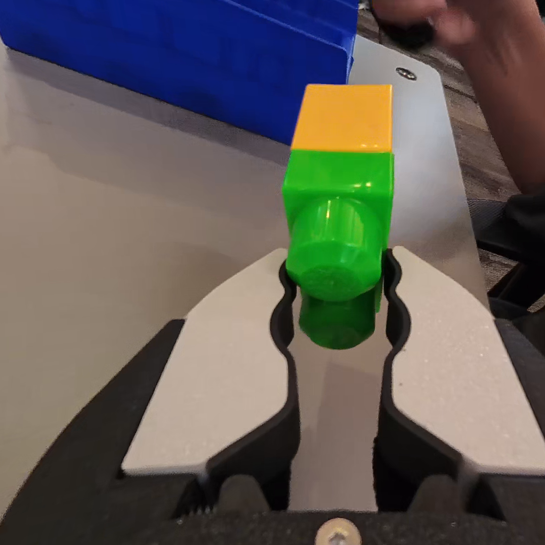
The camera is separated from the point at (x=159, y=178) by 0.31 meters.
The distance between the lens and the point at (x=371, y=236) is 0.10 meters.
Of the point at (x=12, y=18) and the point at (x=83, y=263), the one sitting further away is the point at (x=12, y=18).
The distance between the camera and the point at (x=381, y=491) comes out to 0.19 meters.
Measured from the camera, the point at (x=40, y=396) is 0.20 meters away.
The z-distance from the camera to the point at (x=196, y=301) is 0.25 meters.
